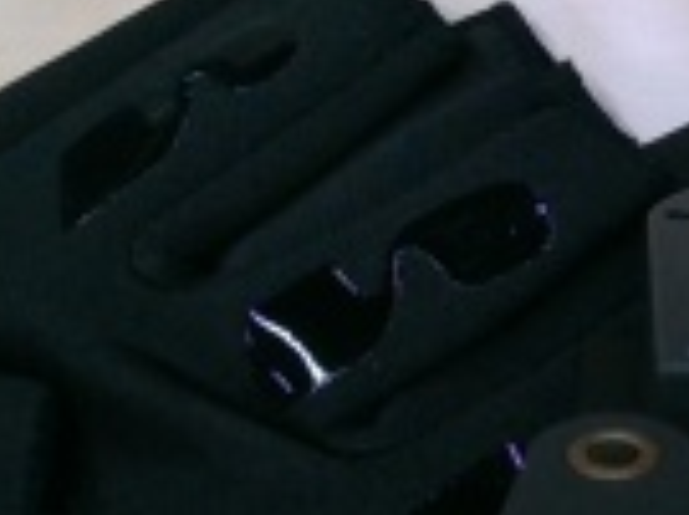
depth of the black glove seen at (181, 349) (cm)	10.4
Euclidean the black glove seen at (181, 349)–the surface at (344, 339) (cm)	1.4
the surface at (33, 119) range from camera (cm)	12.3
